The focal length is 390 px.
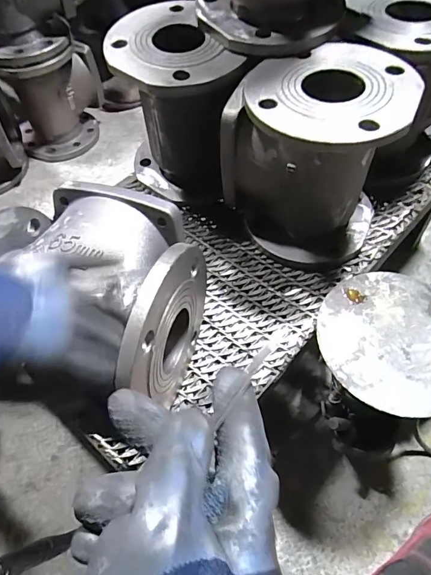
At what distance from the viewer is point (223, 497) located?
0.166m

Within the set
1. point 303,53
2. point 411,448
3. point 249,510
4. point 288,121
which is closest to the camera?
point 249,510

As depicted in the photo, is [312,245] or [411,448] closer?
[312,245]

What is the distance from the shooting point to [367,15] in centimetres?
47.7

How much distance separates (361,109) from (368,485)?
49.3 centimetres

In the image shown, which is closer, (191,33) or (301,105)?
(301,105)

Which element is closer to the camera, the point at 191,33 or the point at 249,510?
the point at 249,510

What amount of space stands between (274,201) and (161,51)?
22.2cm

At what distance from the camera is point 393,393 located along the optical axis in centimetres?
39.3

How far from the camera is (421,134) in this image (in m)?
0.590

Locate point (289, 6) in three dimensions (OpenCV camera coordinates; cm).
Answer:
(8.2, -31.2, 45.2)

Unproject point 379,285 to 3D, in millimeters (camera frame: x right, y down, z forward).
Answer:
(190, -1, 460)

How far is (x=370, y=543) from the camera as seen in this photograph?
20.50 inches

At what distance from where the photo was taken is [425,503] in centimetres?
54.2

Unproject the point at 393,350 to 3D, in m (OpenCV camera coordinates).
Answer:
(0.187, 0.067, 0.415)

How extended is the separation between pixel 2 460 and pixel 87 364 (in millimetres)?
455

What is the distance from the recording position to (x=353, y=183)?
1.510 feet

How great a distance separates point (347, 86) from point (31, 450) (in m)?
0.653

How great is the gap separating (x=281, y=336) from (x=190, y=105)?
294mm

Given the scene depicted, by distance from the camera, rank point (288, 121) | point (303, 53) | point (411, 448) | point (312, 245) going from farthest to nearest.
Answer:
point (411, 448)
point (312, 245)
point (303, 53)
point (288, 121)

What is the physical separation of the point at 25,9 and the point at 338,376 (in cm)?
88.2

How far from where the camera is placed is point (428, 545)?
0.472 metres

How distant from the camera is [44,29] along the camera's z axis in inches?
32.33
